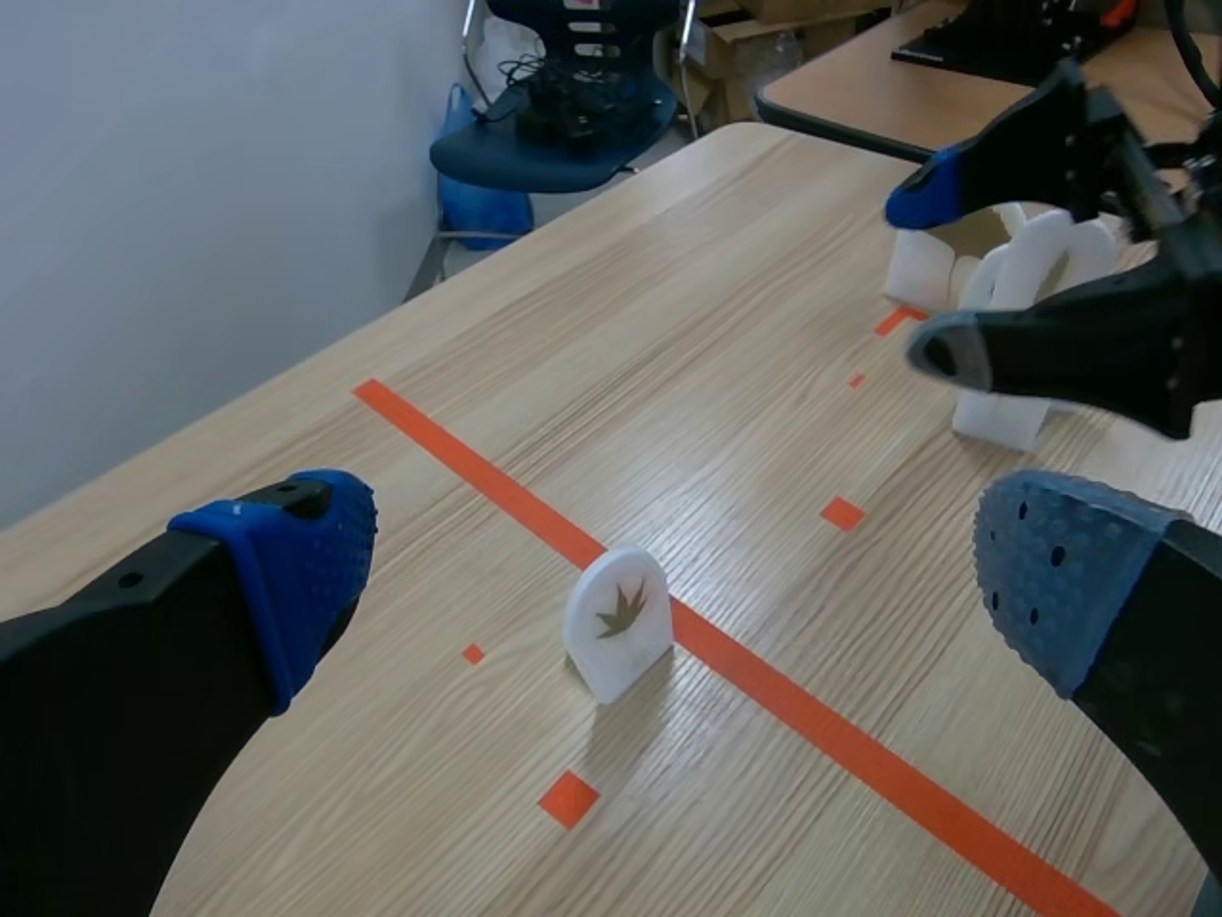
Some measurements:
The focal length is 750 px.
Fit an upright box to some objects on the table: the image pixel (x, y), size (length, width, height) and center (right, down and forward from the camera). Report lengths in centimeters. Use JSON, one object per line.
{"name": "white plastic coaster", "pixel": [617, 625], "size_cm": [5.4, 1.8, 8.4], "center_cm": [0.5, 7.8, 33.7]}

